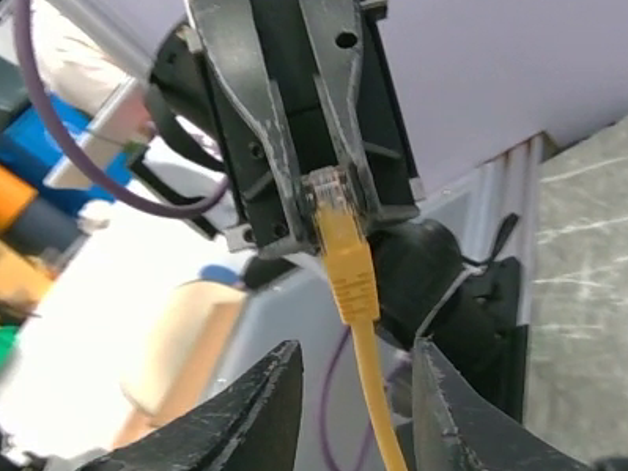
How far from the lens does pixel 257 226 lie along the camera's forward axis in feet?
0.760

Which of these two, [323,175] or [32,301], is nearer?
[323,175]

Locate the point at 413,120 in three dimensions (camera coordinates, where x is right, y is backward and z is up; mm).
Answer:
(117, -727, 134)

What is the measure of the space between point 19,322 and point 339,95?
246.0cm

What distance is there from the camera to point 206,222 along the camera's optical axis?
60.9 centimetres

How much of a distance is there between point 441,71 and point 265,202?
19.61 inches

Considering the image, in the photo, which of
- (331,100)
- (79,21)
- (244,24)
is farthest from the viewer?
(79,21)

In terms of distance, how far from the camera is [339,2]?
220mm

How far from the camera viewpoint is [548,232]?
1.820 feet

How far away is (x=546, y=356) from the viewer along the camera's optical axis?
455 mm

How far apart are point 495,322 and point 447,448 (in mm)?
447

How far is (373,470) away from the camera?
0.517m

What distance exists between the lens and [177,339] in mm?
1489

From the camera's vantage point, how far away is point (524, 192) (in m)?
0.627

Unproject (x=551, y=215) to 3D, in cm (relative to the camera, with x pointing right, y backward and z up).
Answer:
(22.6, -57.1, 2.0)

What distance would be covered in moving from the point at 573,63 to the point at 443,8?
0.474ft

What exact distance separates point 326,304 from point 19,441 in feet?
1.881

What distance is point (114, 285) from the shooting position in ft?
7.373

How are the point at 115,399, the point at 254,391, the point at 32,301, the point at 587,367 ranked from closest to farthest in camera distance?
the point at 254,391
the point at 587,367
the point at 115,399
the point at 32,301

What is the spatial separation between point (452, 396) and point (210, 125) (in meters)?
0.242

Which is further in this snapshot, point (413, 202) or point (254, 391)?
point (413, 202)

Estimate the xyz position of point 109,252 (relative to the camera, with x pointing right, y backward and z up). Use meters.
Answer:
(-0.758, -2.395, -0.068)

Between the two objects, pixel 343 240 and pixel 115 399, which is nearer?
pixel 343 240
